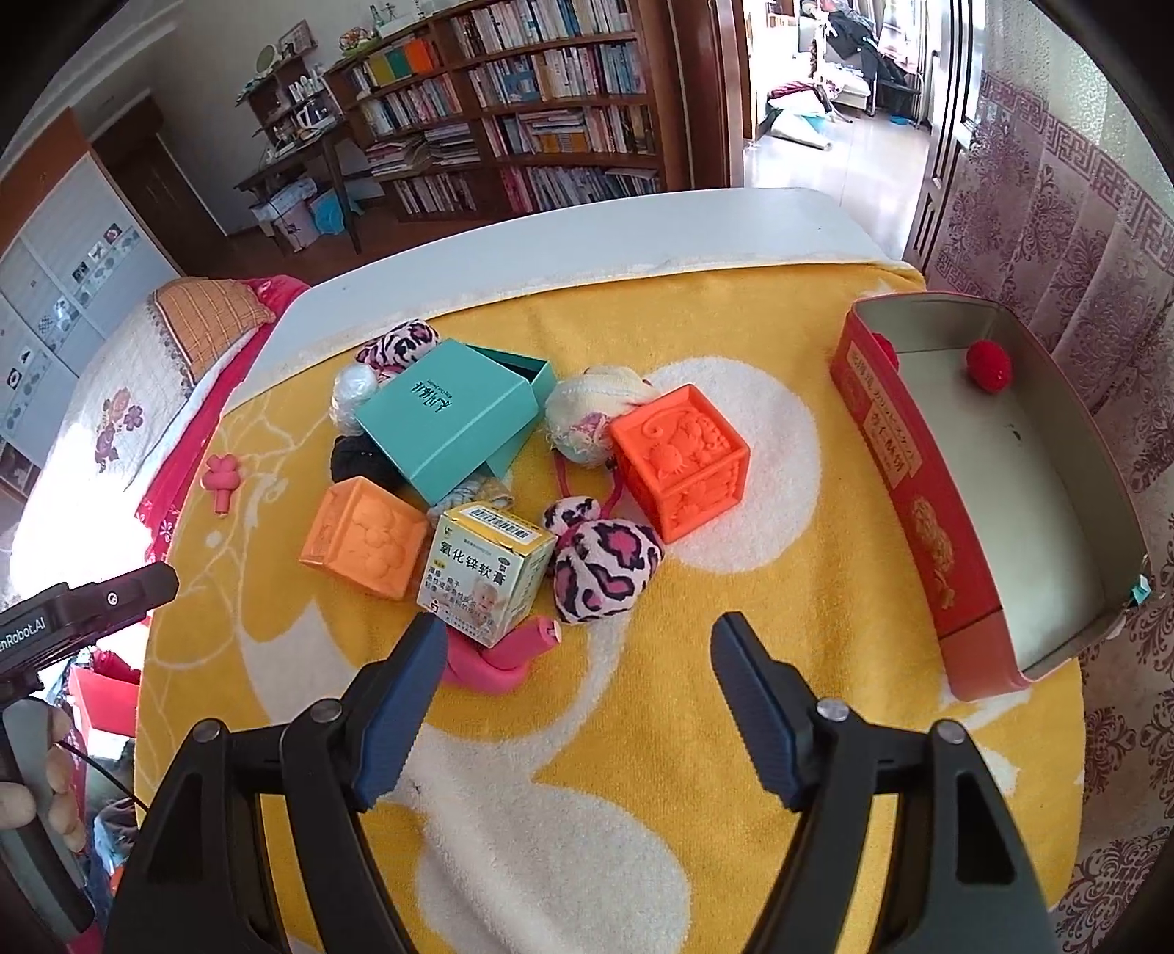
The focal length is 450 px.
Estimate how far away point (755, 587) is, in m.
0.218
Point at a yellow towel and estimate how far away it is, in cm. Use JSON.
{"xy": [588, 809], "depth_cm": 18.2}
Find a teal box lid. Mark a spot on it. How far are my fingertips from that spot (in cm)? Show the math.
Where the fingertips would meet: pixel (580, 625), depth ≈ 12.9 cm
Teal box lid: pixel (450, 412), depth ≈ 24.2 cm
Ahead = object depth - fingertip depth = 24.2 - 12.9 = 11.3 cm
Right of the fingertips ≈ -7.2 cm
Down from the fingertips ≈ -8.6 cm
Total distance = sqrt(ahead^2 + right^2 + down^2) = sqrt(11.3^2 + (-7.2)^2 + (-8.6)^2) = 15.9 cm
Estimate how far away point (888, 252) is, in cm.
130.6
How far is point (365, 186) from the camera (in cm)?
208.4
